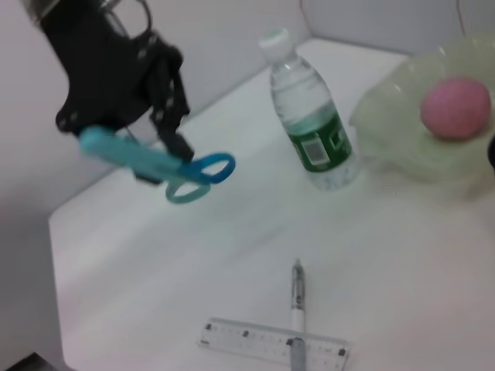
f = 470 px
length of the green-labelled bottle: 18.3 centimeters
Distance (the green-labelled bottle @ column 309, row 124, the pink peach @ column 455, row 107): 14.4 centimeters
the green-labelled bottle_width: 5.9 centimeters
